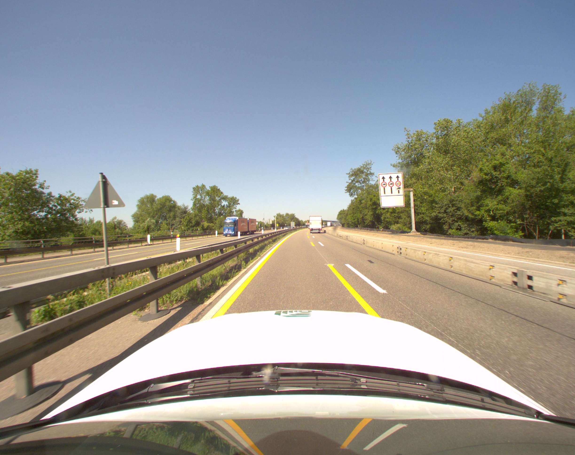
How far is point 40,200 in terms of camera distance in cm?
2270

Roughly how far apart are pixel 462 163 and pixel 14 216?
153ft

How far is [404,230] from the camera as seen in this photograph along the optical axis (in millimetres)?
36310

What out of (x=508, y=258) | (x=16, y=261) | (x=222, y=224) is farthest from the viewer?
(x=222, y=224)

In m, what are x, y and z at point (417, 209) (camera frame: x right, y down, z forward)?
(16.54, -2.25, 28.82)

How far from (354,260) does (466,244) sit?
8900 millimetres

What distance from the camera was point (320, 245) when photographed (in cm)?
1841

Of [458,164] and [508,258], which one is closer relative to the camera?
[508,258]

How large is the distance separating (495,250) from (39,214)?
36107 mm

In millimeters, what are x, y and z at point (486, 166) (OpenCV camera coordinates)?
(15266, -4619, 17161)

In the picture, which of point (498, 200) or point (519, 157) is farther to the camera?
point (519, 157)

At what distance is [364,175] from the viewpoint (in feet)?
171

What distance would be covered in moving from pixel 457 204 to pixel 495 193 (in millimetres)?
5823

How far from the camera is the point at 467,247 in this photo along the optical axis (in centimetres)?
1306

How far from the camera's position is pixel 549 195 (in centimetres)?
1457

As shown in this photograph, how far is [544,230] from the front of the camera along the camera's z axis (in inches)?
637

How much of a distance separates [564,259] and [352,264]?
25.3 feet

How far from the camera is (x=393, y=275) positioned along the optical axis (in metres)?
6.85

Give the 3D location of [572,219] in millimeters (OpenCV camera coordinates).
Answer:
(16920, -454, 13297)

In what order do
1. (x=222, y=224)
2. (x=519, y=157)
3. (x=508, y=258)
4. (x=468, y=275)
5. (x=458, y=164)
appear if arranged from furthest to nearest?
(x=222, y=224) > (x=519, y=157) > (x=458, y=164) > (x=508, y=258) > (x=468, y=275)

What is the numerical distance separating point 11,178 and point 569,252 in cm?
3761

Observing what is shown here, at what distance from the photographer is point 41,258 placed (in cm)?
1636

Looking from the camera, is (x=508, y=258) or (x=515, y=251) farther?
(x=515, y=251)
